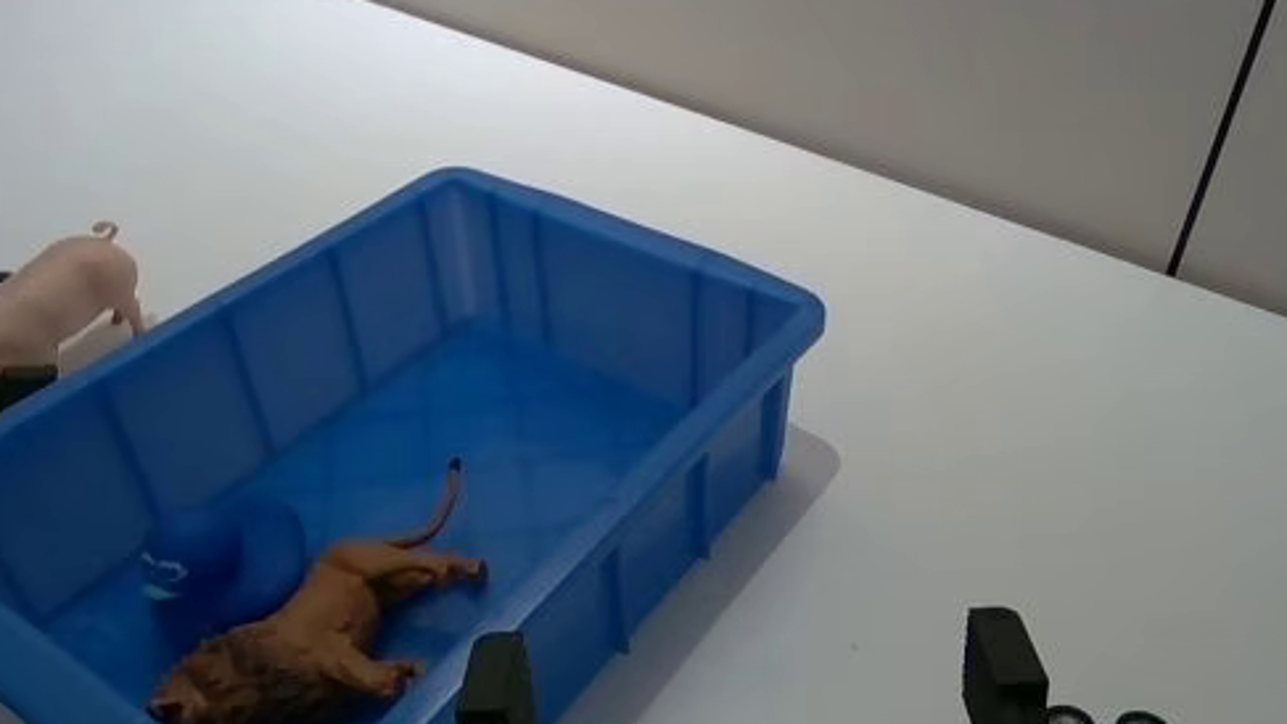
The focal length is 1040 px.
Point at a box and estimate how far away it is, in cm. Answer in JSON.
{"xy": [667, 297], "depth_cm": 39.4}
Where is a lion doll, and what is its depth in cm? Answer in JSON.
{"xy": [299, 640], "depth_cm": 29.3}
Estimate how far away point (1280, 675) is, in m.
0.34
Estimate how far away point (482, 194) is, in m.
0.42
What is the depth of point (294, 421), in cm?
39.2
